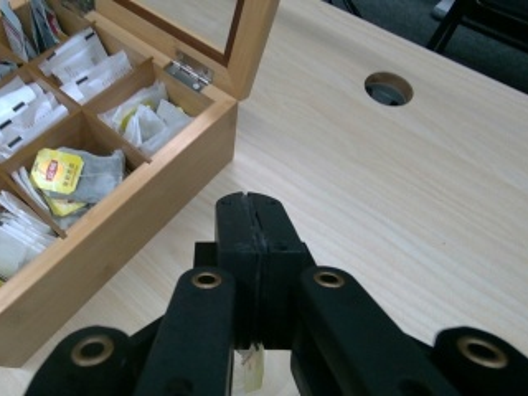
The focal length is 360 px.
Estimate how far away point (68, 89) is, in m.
0.279
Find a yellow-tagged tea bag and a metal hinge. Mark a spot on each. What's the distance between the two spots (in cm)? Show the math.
Yellow-tagged tea bag: pixel (58, 167), depth ≈ 24.4 cm
Metal hinge: pixel (187, 70), depth ≈ 27.5 cm
Gap in the image plane ≈ 11.6 cm
Depth gap = 27.5 − 24.4 = 3.1 cm
Straight-line distance = √(gap in the image plane² + depth gap²) = √(11.6² + 3.1²) = 12.0 cm
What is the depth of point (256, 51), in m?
0.238
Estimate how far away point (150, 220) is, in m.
0.265
